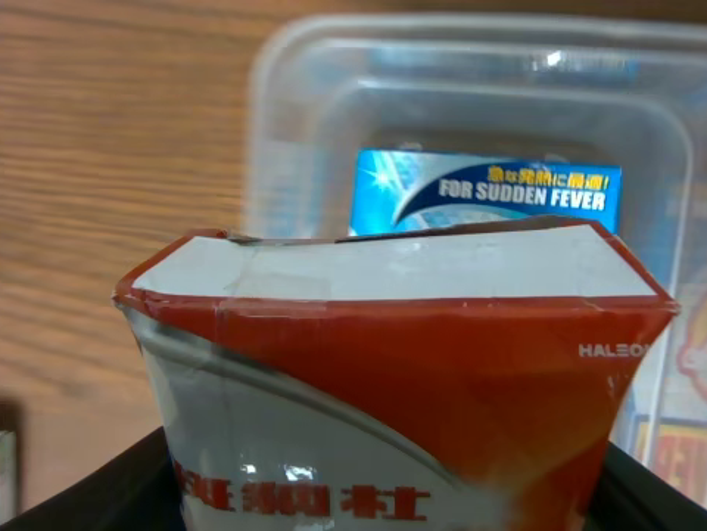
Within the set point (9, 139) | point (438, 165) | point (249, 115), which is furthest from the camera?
point (9, 139)

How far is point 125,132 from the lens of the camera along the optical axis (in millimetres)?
250

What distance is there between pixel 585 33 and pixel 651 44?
2.8 centimetres

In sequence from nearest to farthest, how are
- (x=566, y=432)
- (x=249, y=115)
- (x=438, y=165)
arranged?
(x=566, y=432) < (x=438, y=165) < (x=249, y=115)

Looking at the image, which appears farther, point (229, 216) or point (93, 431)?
point (93, 431)

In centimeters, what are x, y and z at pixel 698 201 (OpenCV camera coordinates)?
(14.9, -2.8, 19.7)

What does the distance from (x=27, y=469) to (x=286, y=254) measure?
0.996ft

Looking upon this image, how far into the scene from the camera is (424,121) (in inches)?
8.56

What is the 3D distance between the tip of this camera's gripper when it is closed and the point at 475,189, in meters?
0.120

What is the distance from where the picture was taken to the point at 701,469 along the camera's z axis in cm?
20.8

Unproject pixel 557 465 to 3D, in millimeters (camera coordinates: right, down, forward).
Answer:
(27, 26, 61)

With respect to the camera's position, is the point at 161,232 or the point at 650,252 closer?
the point at 650,252

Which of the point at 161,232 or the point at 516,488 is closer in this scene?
the point at 516,488

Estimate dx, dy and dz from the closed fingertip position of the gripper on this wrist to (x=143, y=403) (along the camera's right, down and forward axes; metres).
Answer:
(-0.118, 0.040, 0.170)

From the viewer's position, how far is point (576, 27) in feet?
0.656

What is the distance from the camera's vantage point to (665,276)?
0.666ft

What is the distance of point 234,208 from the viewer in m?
0.242

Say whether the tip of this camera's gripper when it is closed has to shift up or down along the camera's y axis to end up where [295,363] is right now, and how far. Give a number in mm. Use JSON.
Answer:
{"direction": "up", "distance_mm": 23}

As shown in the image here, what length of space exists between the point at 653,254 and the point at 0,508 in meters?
0.363

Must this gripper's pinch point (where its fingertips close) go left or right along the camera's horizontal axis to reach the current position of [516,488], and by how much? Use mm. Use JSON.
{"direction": "right", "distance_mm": 17}

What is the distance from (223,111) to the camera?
0.238 metres

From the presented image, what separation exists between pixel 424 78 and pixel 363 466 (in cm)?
19.2

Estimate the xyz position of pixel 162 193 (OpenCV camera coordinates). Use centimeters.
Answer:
(-9.7, -3.7, 24.9)

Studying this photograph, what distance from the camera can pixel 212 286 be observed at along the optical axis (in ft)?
0.204

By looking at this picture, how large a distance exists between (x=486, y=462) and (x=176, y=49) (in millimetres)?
246

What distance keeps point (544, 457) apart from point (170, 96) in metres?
0.242

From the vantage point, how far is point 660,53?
194mm
